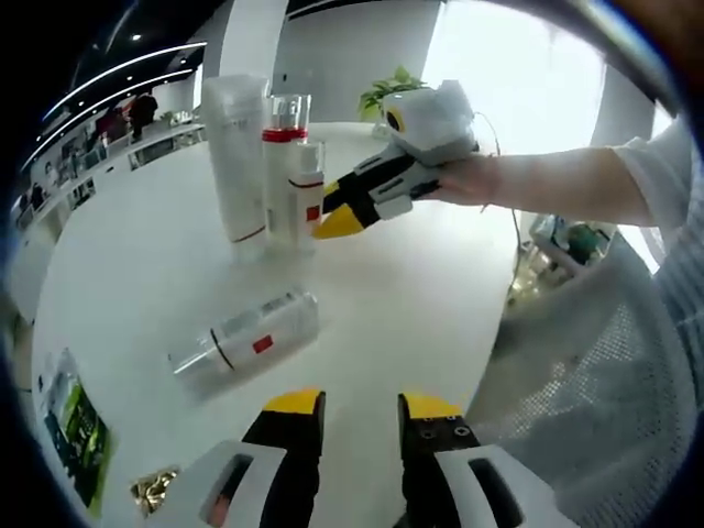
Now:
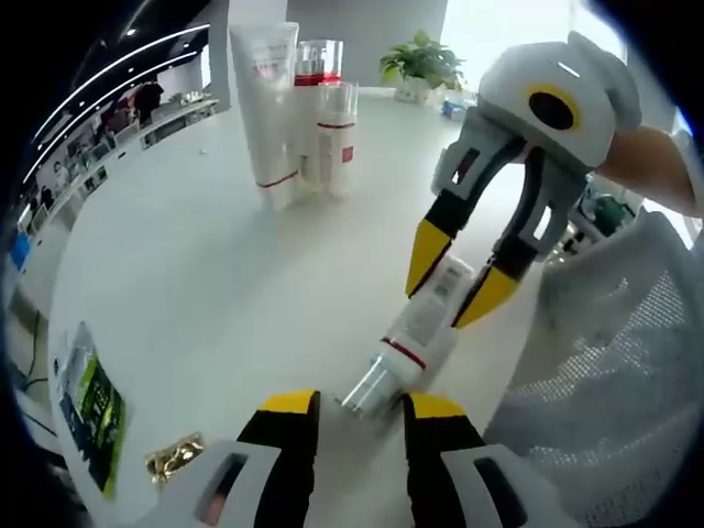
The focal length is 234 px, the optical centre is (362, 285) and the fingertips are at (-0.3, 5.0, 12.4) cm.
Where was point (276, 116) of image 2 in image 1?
[245, 172]
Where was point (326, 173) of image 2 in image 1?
[292, 229]
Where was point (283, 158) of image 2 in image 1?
[251, 214]
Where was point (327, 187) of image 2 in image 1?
[293, 243]
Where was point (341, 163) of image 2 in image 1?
[306, 222]
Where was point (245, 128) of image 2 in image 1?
[217, 183]
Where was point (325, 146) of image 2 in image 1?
[291, 204]
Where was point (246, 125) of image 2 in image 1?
[218, 181]
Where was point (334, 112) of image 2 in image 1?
[301, 171]
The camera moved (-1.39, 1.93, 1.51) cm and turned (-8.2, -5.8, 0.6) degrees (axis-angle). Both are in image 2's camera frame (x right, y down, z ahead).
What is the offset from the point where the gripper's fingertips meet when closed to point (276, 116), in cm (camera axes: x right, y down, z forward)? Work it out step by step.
In image 1: (245, 172)
Lens distortion: too large to triangulate
Estimated depth ~ 13.7 cm
Right of the camera ~ -6.7 cm
Down from the camera ~ -13.2 cm
Offset = (right, down, depth) - fingertips = (-6.7, -13.2, 13.7) - (-0.3, 5.0, 12.4) = (-6.4, -18.2, 1.3) cm
If I closed now, would that point be between the fingertips? no
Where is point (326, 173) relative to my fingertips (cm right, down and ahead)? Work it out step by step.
In image 1: (292, 229)
Lens distortion: too large to triangulate
Estimated depth ~ 20.0 cm
Right of the camera ~ -3.4 cm
Down from the camera ~ -10.5 cm
Offset = (right, down, depth) - fingertips = (-3.4, -10.5, 20.0) - (-0.3, 5.0, 12.4) = (-3.1, -15.5, 7.6) cm
If I closed now, would that point be between the fingertips? no
